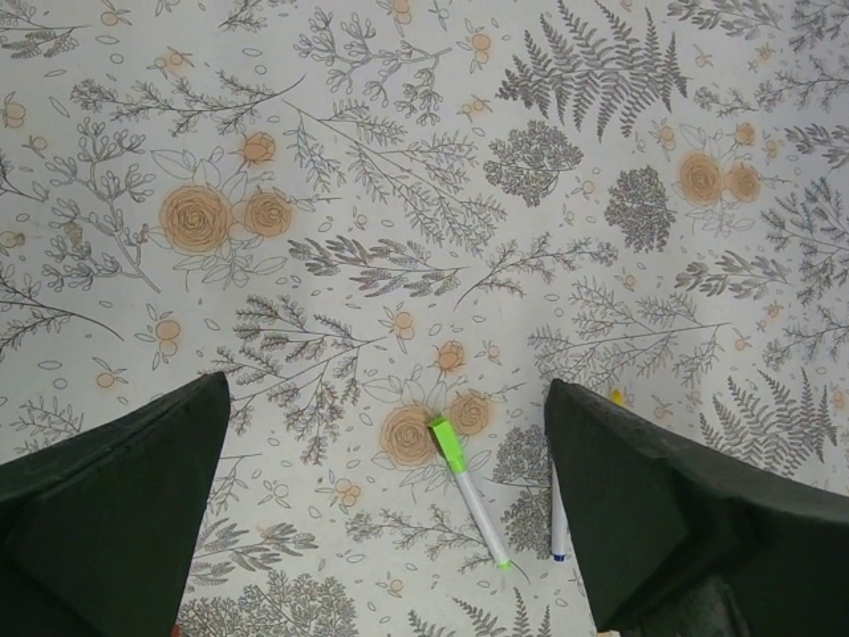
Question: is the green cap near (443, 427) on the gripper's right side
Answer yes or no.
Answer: yes

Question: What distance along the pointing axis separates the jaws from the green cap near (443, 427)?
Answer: That'd be 9.5 centimeters.

